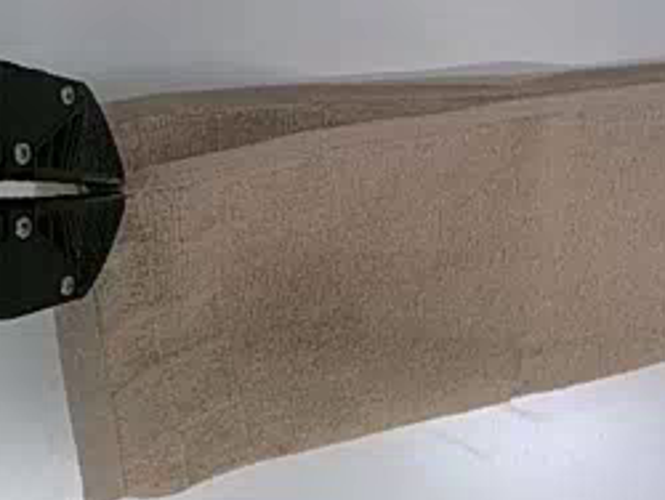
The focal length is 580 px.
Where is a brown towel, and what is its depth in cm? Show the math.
Pixel: (413, 251)
Edge pixels: (452, 82), (492, 401)
Apparent span = sqrt((492 - 452)^2 + (401 - 82)^2) = 321 px
True span: about 16.6 cm
Distance from the camera = focal length * true span / apparent span = 580 * 16.6 / 321 = 30.0 cm
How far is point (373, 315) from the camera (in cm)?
27.8
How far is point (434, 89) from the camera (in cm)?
27.5
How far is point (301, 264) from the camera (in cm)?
26.4
